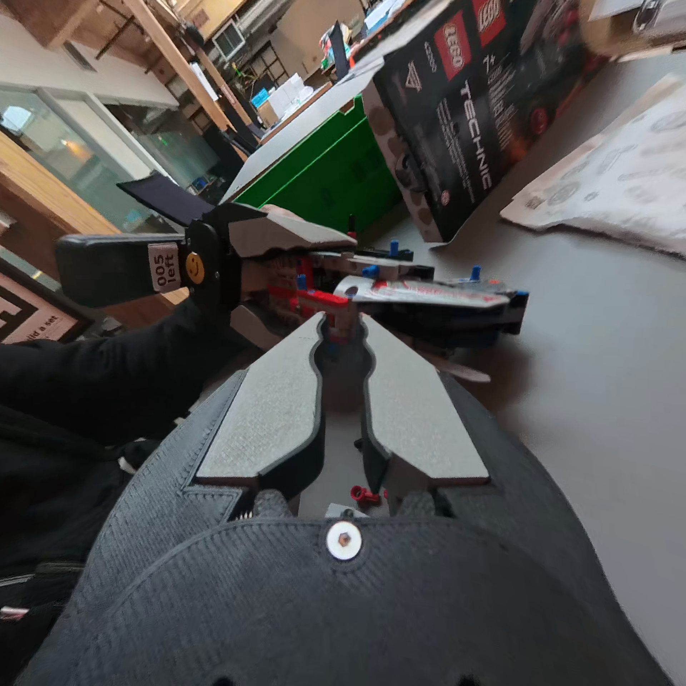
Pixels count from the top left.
<question>In three-dimensional space, how far apart are the spot at pixel 194,457 and the spot at pixel 538,171, in centimetres?</question>
<answer>34.1</answer>
<question>Camera-to-spot at pixel 155,218 range, in centimetres?</question>
<answer>416.1</answer>
<question>The spot at pixel 388,292 or the spot at pixel 401,596: which one is farther away from the camera?</question>
<answer>spot at pixel 388,292</answer>
<question>Is distance camera to the spot at pixel 194,457 smaller than 5 centimetres? Return a boolean.</question>
<answer>False</answer>
<question>What depth would a depth sensor at the camera report for the spot at pixel 538,171, in centimetres?</question>
<answer>26.1</answer>
